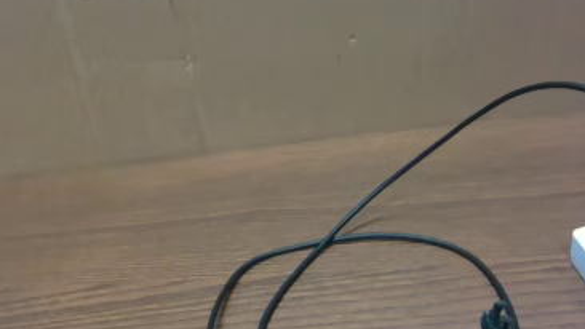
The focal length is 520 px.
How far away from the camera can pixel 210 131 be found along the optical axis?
2.105 feet

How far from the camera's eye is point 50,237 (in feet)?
1.698

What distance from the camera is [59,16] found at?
1.941 feet

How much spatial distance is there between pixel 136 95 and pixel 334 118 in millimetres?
244

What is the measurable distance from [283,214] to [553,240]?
0.713 ft

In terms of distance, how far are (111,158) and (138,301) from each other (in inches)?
12.23

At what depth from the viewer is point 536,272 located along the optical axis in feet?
1.253

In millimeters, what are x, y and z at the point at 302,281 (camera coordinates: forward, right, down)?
(402, 7, 90)

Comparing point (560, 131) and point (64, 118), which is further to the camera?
point (64, 118)

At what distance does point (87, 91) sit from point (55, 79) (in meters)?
0.044

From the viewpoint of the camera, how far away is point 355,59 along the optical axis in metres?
0.592

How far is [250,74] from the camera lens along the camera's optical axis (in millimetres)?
607

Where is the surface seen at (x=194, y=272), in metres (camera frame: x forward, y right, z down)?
(0.430, -0.083, 0.091)

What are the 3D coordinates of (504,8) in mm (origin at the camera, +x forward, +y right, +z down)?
(562, 215, -160)

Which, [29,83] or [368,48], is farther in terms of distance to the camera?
[29,83]

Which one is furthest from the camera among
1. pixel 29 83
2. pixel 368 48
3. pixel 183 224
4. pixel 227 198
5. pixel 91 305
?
pixel 29 83

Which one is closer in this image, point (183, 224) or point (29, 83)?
point (183, 224)

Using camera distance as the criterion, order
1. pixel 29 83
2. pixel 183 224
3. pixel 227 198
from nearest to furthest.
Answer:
pixel 183 224 → pixel 227 198 → pixel 29 83

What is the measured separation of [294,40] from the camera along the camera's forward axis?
0.587 metres

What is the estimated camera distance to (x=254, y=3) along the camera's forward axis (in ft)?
1.880

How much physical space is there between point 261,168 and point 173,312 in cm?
23.3

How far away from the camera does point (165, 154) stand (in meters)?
0.659

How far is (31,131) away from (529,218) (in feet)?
1.931
